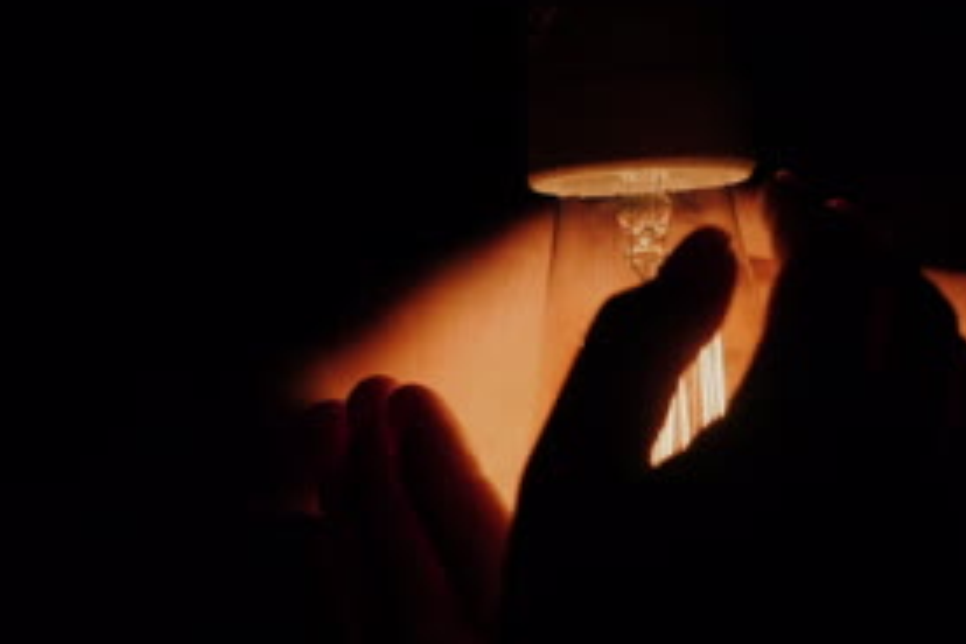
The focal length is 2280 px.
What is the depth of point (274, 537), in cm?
60.9
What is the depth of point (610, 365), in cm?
46.0
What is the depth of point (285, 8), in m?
0.596
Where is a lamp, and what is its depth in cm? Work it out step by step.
Pixel: (638, 176)
Endpoints: (617, 1), (670, 453)
Size in the image = √((670 − 617)² + (453 − 1)²) = 455 px
Real size ≈ 10.9 cm
Depth = focal length × real size ÷ size in the image = 2280 × 10.9 ÷ 455 = 54.6 cm
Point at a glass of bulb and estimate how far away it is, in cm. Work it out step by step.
Pixel: (628, 257)
Endpoints: (610, 169), (701, 428)
Size in the image = √((701 − 610)² + (428 − 169)²) = 275 px
Real size ≈ 7.2 cm
Depth = focal length × real size ÷ size in the image = 2280 × 7.2 ÷ 275 = 59.7 cm
